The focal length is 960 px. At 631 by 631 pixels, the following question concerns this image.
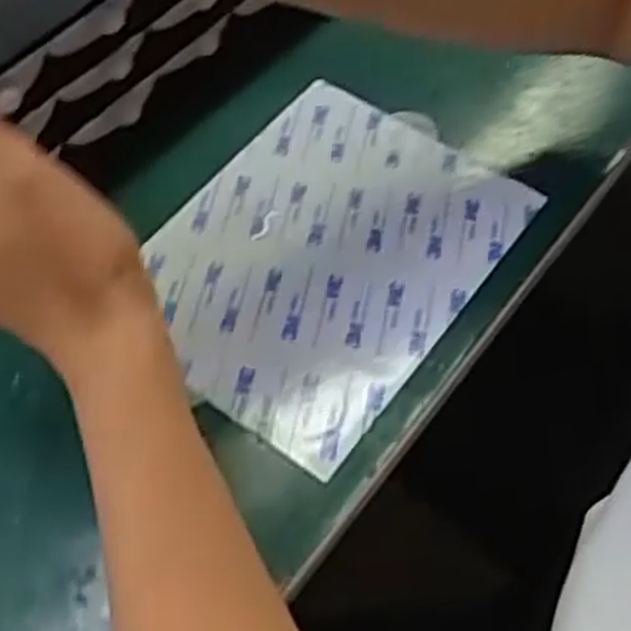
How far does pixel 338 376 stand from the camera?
0.399 metres

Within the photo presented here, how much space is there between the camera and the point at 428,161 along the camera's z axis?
465 mm

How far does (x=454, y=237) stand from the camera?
43.7cm

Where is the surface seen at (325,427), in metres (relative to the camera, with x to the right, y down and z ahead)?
(0.004, 0.045, 0.390)

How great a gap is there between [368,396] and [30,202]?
168mm

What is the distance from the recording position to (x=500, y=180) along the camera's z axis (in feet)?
1.488

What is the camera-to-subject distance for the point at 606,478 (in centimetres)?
62.1

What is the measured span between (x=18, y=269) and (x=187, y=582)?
11.7cm

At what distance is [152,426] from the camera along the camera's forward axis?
31.4cm

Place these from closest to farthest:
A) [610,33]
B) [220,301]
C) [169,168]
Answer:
[610,33], [220,301], [169,168]

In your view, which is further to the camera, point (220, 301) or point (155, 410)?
point (220, 301)

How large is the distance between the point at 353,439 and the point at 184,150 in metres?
0.182

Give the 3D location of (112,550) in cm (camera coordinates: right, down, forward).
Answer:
(-6.6, 7.6, 31.6)

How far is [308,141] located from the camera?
0.472 metres

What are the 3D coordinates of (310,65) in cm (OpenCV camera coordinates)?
(-0.3, -13.2, 50.1)

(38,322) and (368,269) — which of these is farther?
(368,269)

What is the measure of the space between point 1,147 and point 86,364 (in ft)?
0.233

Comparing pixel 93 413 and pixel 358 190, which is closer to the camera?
pixel 93 413

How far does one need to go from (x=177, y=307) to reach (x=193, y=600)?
0.141 m

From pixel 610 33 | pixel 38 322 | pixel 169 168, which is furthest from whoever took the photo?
pixel 169 168

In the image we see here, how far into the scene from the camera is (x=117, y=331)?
30.5cm

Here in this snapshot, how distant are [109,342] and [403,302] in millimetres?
156

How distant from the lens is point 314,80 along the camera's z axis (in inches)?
19.76
